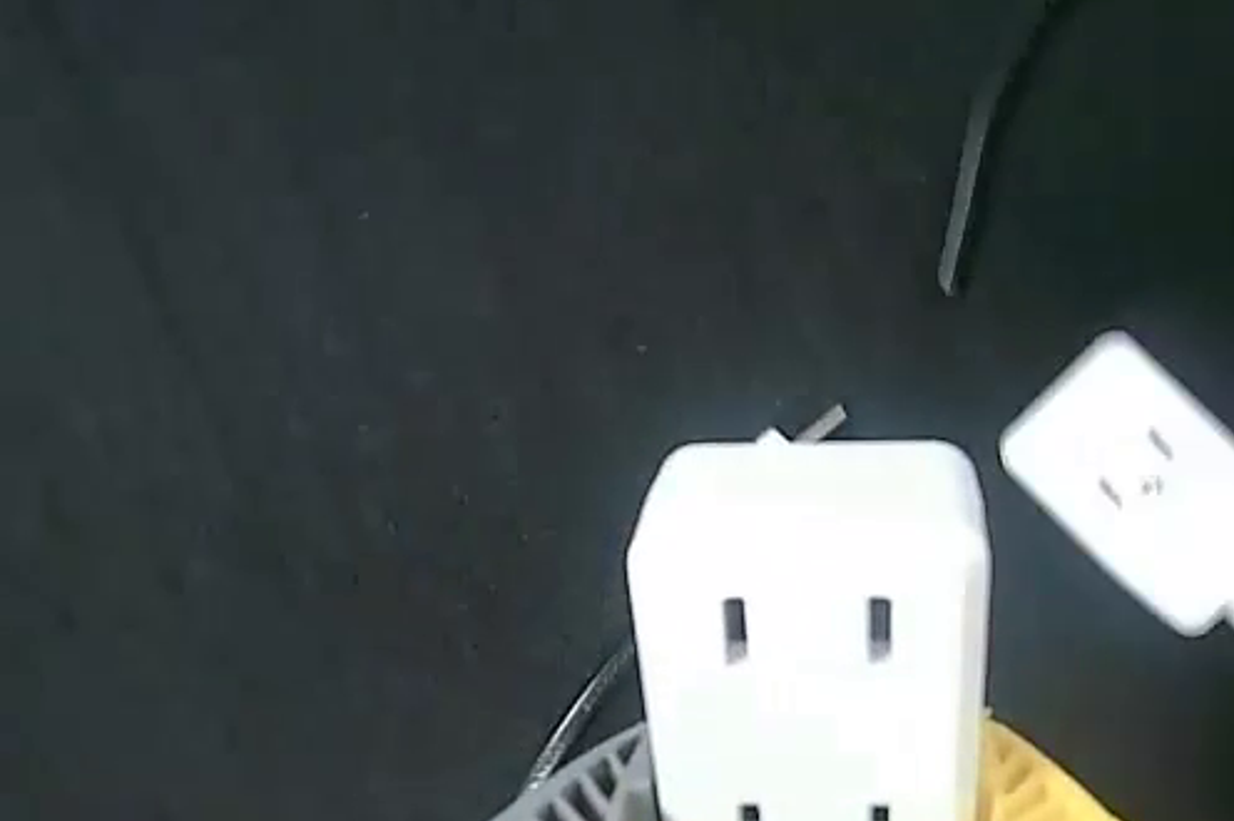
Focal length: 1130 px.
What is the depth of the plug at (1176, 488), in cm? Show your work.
Physical span: about 3.0 cm
Opposite edges: (1102, 563), (1230, 435)
Apparent span = sqrt((1230 - 1102)^2 + (563 - 435)^2) = 181 px
Depth = focal length * physical span / apparent span = 1130 * 3.0 / 181 = 18.7 cm
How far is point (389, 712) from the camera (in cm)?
23.9
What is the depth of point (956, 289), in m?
0.217
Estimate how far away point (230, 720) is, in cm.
24.5
